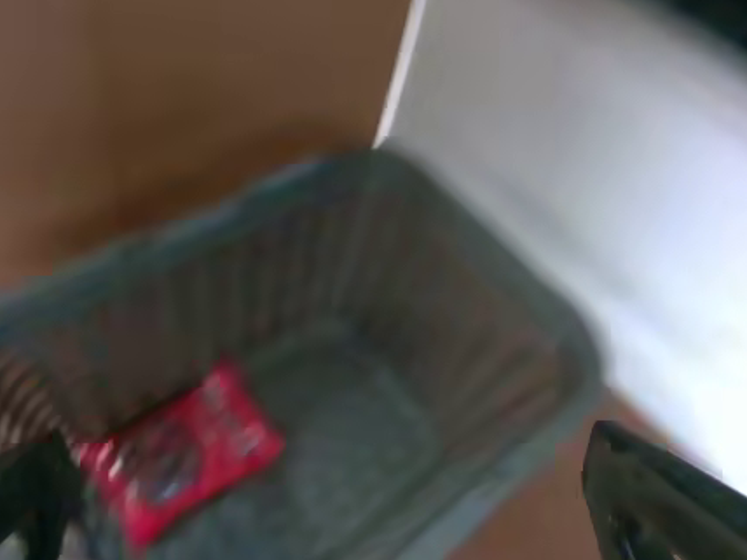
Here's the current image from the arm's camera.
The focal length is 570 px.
> State the distance between the gripper fingertips and the basket at x=559, y=334. [mm] Roughly is fine. Say it as you would aloud.
Four hundred eight millimetres
